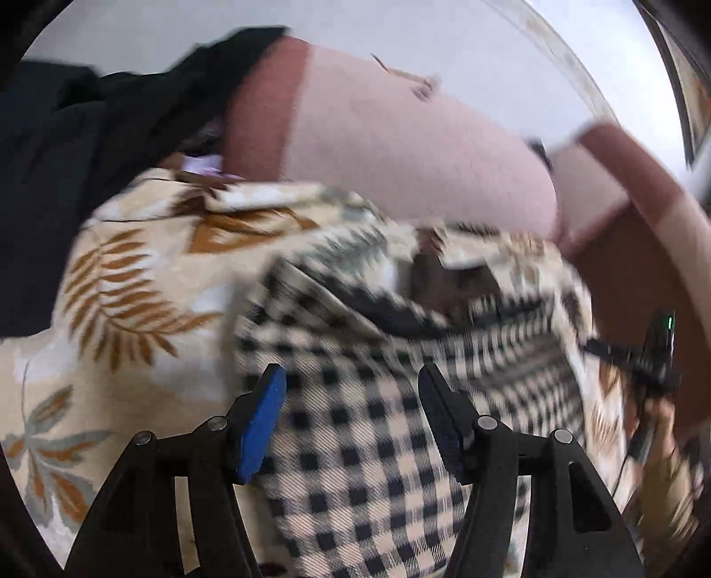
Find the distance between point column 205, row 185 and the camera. 9.4 inches.
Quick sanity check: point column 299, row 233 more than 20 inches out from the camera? No.
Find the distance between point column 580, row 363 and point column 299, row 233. 22.7 inches.
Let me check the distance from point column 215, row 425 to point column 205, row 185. 10.1 inches.
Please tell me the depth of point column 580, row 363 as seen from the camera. 16.0 inches.
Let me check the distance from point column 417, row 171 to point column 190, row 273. 13.4 inches.
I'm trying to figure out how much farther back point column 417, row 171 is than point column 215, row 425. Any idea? 12.1 inches.
